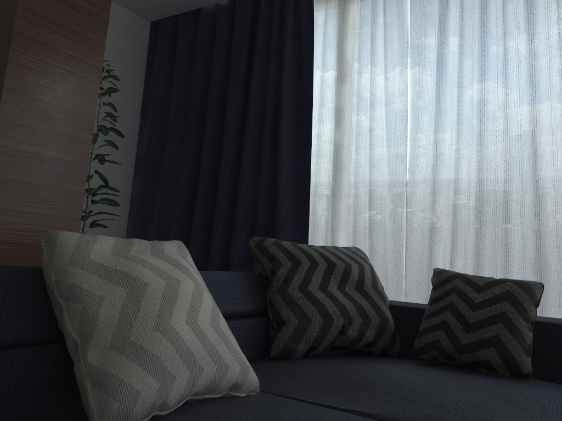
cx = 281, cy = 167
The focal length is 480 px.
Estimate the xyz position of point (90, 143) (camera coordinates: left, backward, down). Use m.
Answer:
(0.92, -2.35, -0.11)

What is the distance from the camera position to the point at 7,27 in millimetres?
2079

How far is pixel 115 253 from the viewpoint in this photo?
3.74ft

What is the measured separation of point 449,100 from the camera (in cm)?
276

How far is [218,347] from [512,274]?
1795 millimetres

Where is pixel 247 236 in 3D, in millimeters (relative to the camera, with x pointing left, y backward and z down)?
(224, -3216, 460)

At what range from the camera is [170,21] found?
13.1ft

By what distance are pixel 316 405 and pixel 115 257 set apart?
624mm

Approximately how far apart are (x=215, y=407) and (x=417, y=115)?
214 cm

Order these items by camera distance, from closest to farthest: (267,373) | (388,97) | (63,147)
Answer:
(267,373)
(63,147)
(388,97)

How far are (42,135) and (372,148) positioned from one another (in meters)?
1.76

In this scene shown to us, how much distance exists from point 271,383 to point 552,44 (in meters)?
2.24

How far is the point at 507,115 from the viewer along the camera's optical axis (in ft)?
8.36

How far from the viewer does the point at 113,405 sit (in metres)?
0.89

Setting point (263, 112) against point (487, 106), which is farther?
point (263, 112)

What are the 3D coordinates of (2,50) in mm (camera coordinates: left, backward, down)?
(1185, -2063, -497)

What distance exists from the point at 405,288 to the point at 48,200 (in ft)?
6.12

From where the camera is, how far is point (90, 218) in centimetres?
354

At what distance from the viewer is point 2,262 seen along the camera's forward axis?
197 centimetres

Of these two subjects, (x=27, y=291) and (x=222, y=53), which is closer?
(x=27, y=291)

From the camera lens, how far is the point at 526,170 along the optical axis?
2.49 m

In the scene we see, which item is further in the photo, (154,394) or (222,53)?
(222,53)

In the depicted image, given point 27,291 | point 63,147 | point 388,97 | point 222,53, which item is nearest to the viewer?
point 27,291
